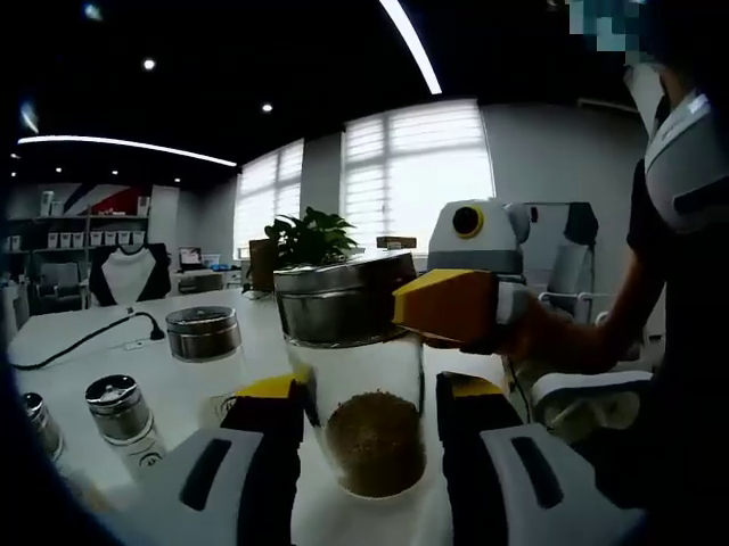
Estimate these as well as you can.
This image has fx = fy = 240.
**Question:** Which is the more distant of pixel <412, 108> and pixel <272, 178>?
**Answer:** Pixel <272, 178>

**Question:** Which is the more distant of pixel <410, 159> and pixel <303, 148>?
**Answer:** Pixel <303, 148>

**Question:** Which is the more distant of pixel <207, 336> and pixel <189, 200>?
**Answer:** Pixel <189, 200>

